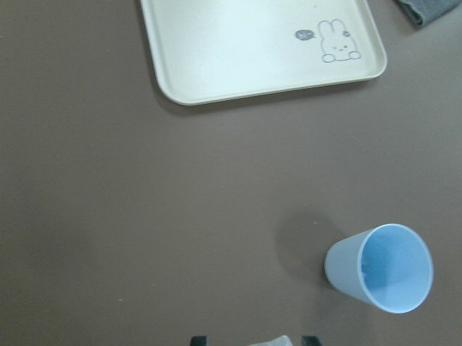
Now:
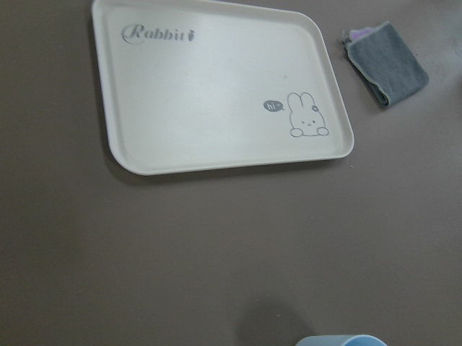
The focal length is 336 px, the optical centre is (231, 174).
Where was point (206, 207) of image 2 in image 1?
[247, 131]
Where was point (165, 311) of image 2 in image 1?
[218, 218]
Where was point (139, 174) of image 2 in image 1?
[184, 104]
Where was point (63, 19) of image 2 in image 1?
out of view
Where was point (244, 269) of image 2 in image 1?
[285, 183]
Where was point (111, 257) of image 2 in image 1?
[169, 175]
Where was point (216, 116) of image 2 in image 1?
[250, 48]
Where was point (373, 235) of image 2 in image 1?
[410, 151]
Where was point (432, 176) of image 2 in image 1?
out of view
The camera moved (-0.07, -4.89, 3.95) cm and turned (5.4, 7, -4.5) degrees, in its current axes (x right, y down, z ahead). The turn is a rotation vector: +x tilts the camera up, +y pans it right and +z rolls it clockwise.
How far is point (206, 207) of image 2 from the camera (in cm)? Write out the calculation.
Same point in image 1: (247, 131)
Lens distortion: small
Corrected for the turn = (247, 131) rotated by (-5.4, -7, 4.5) degrees = (208, 163)
Shift in y = 163 - 207 = -44 px
Pixels from centre = 163 - 174 = -11 px
Depth = (focal length * move down - pixels from centre * move ahead) / shift = (336 * (-4.89) - (-11) * 3.95) / (-44) = (-1643.04 - (-43.45)) / (-44) = -1599.59 / (-44) = 36.4 cm
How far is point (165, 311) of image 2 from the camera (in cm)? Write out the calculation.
Same point in image 1: (218, 218)
Lens distortion: small
Corrected for the turn = (218, 218) rotated by (-5.4, -7, 4.5) degrees = (171, 249)
Shift in y = 249 - 311 = -62 px
Pixels from centre = 249 - 174 = 75 px
Depth = (focal length * move down - pixels from centre * move ahead) / shift = (336 * (-4.89) - 75 * 3.95) / (-62) = (-1643.04 - 296.25) / (-62) = -1939.29 / (-62) = 31.3 cm
